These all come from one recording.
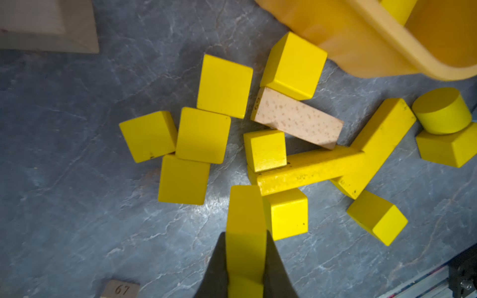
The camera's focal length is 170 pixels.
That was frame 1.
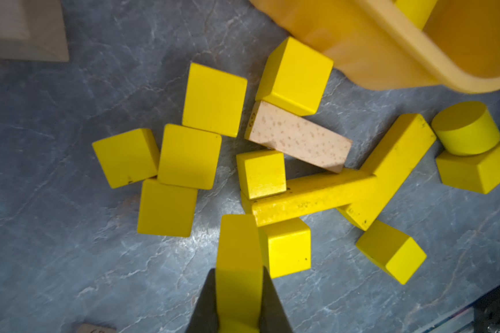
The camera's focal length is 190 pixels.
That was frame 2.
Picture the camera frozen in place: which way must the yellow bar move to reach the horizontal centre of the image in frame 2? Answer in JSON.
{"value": "left"}
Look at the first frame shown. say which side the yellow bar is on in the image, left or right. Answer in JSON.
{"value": "right"}
